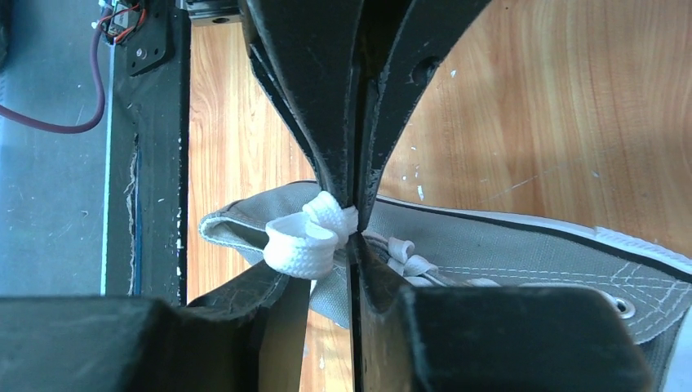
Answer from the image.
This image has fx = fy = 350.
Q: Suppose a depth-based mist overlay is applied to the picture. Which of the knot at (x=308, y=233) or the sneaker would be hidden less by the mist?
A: the knot
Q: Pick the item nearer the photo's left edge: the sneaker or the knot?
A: the knot
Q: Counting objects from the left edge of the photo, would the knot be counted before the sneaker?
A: yes
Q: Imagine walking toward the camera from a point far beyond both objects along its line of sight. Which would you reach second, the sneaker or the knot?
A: the knot
